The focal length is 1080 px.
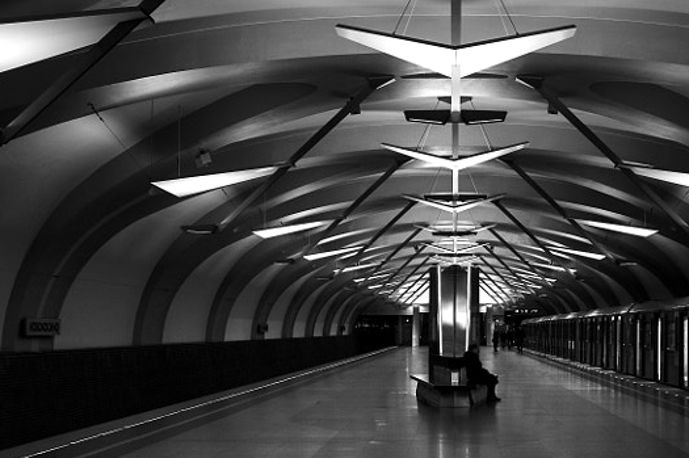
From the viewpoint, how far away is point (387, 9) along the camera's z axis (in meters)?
13.5

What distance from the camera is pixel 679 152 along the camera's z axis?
20159mm

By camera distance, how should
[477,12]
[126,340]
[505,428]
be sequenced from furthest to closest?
[126,340], [505,428], [477,12]

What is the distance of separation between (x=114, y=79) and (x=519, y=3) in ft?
16.8

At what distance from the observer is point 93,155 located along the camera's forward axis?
1711cm

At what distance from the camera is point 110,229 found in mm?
19992

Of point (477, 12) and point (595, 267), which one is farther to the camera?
point (595, 267)

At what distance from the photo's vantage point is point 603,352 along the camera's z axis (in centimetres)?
4515

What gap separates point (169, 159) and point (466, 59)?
9.28m

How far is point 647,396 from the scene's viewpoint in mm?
25301

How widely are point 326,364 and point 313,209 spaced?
21214mm

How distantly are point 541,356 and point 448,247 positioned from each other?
28128 millimetres

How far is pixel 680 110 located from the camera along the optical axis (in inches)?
655

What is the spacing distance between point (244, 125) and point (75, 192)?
9.51 feet

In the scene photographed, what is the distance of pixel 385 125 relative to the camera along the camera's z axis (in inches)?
837

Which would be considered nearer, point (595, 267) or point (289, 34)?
point (289, 34)

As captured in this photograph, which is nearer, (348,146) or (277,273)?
(348,146)

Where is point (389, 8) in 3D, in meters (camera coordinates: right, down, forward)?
(0.56, -2.74, 13.47)

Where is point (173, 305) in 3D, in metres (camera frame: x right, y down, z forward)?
(-4.30, 1.94, 27.84)

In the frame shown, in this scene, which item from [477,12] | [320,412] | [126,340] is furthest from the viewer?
[126,340]

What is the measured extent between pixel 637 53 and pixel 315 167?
449 inches

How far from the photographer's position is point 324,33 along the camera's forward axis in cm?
1399

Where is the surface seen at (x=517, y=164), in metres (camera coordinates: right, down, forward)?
(3.77, -1.40, 23.21)
